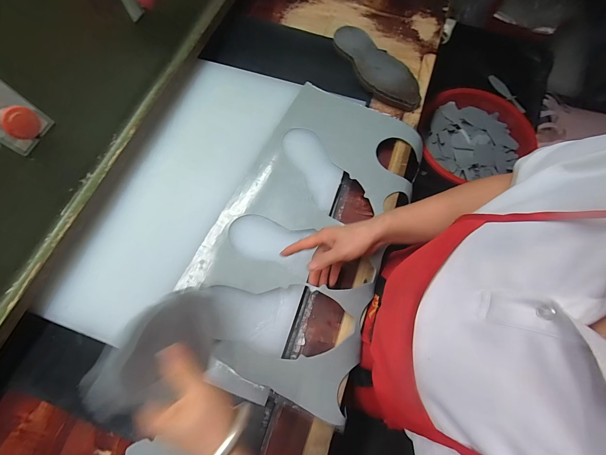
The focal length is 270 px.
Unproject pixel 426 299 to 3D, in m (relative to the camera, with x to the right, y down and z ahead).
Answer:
(0.113, 0.066, 0.250)

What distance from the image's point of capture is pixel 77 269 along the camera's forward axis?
46.6cm

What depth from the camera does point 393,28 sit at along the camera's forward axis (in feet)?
2.23

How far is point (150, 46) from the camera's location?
0.49 meters

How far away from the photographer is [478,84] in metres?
1.39

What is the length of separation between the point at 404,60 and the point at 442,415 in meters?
0.69

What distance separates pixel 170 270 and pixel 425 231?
459 mm

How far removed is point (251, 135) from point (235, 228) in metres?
0.20

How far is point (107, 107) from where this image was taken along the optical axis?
46.1cm

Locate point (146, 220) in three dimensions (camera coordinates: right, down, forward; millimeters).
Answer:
(-298, -13, 518)

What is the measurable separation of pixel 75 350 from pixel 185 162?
1.202ft

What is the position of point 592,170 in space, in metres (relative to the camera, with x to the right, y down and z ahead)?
(0.241, -0.047, 0.227)

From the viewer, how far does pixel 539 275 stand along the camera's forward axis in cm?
20.9

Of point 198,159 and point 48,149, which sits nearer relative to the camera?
point 48,149

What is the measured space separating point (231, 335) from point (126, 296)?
0.22 metres

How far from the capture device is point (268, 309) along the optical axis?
438 millimetres

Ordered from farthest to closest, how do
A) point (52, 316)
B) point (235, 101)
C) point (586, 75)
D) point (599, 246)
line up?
1. point (586, 75)
2. point (235, 101)
3. point (52, 316)
4. point (599, 246)

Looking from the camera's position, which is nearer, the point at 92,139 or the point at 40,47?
the point at 40,47

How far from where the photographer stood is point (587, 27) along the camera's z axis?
50.50 inches

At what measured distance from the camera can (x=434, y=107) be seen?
3.320 ft

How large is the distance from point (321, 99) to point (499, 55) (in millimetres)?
1298

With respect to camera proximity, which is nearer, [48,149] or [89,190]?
[48,149]

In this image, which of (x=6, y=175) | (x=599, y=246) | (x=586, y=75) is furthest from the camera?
(x=586, y=75)
